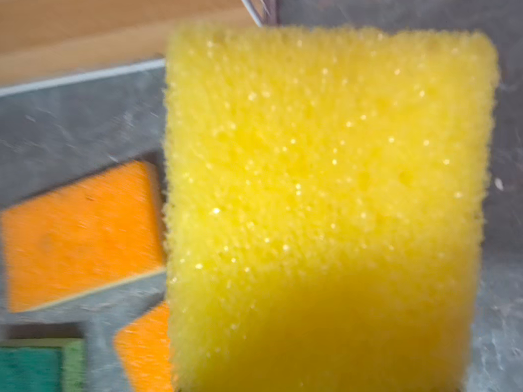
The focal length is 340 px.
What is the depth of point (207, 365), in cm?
6.4
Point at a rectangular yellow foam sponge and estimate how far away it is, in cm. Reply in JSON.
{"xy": [329, 137], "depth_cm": 6.0}
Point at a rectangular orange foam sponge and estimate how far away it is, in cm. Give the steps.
Position in the image: (83, 235)
Opposite edges: (65, 186), (97, 289)
Size in pixels = √((97 - 65)² + (289 - 186)²) = 108 px
True size ≈ 7.0 cm
Distance = focal length · true size / size in pixels = 340 · 7.0 / 108 = 22.0 cm
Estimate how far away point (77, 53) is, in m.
0.248
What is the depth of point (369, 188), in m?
0.060
